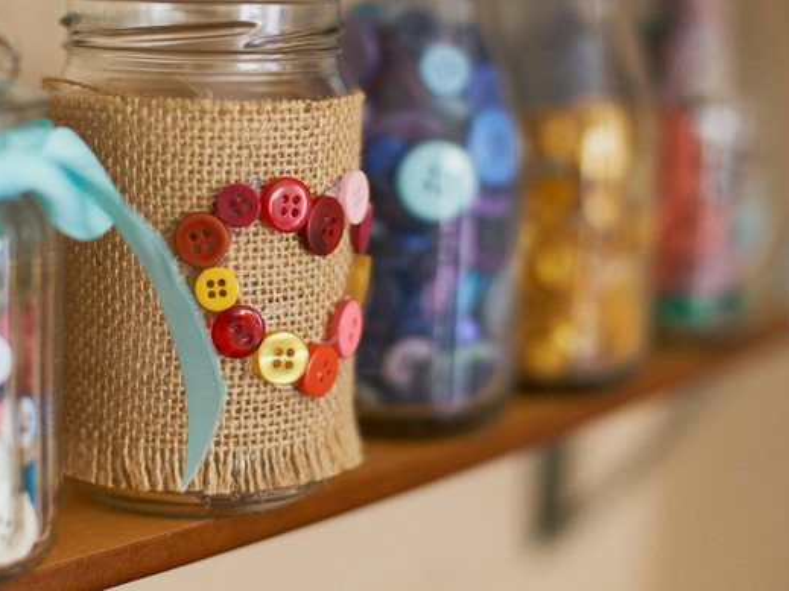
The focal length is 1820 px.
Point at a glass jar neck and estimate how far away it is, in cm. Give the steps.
Pixel: (205, 43)
Opposite edges: (66, 40), (336, 49)
Size in the image = √((336 − 66)² + (49 − 40)²) = 270 px
Real size ≈ 7.3 cm
Depth = focal length × real size ÷ size in the image = 1820 × 7.3 ÷ 270 = 49.2 cm
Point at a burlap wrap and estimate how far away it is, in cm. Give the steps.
Pixel: (263, 266)
Opposite edges: (193, 491), (212, 102)
Size in the image = √((212 − 193)² + (491 − 102)²) = 389 px
Real size ≈ 10.5 cm
Depth = focal length × real size ÷ size in the image = 1820 × 10.5 ÷ 389 = 49.1 cm
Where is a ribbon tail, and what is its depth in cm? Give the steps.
Pixel: (180, 324)
Opposite edges: (107, 181), (210, 445)
Size in the image = √((210 − 107)² + (445 − 181)²) = 283 px
Real size ≈ 7.2 cm
Depth = focal length × real size ÷ size in the image = 1820 × 7.2 ÷ 283 = 46.3 cm
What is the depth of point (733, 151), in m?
0.698
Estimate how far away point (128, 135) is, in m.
0.484
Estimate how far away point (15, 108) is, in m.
0.451
